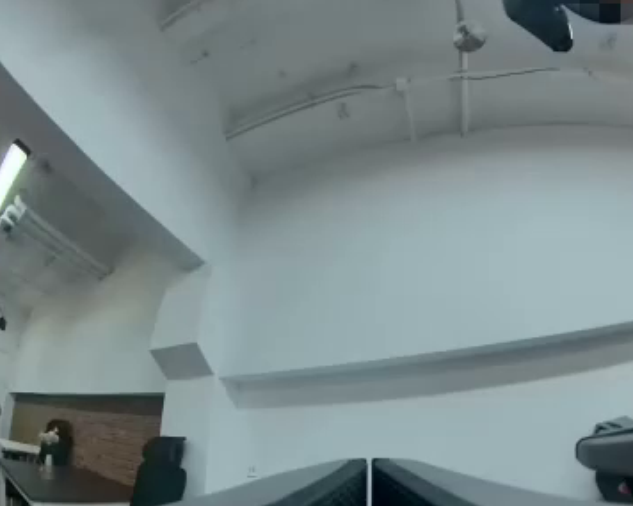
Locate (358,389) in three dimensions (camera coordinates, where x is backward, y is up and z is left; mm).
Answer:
(-1111, -627, -182)

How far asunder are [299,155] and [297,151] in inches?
1.24

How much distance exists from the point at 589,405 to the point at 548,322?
422 millimetres

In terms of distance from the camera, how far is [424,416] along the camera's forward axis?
915 millimetres

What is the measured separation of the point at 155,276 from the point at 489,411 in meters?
2.635

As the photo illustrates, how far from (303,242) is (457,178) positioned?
0.995m

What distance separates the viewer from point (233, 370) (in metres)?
1.281

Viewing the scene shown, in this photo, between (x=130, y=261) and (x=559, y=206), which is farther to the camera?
(x=130, y=261)

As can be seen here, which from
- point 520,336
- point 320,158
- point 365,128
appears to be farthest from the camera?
point 320,158

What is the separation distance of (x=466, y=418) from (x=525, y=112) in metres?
2.045

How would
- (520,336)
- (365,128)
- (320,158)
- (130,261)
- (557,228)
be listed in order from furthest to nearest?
(130,261) > (320,158) > (365,128) > (557,228) > (520,336)

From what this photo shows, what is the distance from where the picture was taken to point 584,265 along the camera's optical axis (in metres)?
0.872

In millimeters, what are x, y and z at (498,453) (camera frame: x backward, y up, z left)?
(-694, -760, -703)

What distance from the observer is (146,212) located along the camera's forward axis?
131.8 cm

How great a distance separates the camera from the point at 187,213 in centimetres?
157.6

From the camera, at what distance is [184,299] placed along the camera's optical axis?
1.508 metres

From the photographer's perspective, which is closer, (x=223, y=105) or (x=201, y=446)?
(x=201, y=446)

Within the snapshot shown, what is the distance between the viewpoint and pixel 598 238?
2.989ft

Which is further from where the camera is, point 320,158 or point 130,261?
point 130,261

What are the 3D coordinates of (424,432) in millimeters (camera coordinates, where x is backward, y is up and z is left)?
(-875, -731, -433)

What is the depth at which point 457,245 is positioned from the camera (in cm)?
119.7

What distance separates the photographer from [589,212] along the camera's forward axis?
1014 mm

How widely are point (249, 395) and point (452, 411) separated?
3.466 feet
